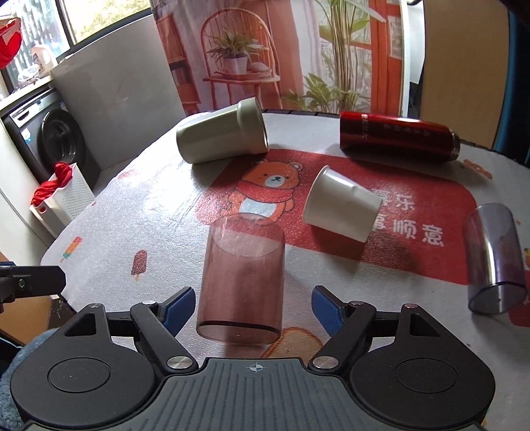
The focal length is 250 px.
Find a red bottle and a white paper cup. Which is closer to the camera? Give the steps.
Red bottle: pixel (397, 136), depth ~ 29.1 cm
White paper cup: pixel (341, 205), depth ~ 21.5 cm
Compare the depths: 21.5 < 29.1
Closer to the camera: white paper cup
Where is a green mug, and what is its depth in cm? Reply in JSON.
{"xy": [222, 134], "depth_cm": 33.8}
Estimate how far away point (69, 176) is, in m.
0.96
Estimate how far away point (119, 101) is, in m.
1.36
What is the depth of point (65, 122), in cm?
117.2
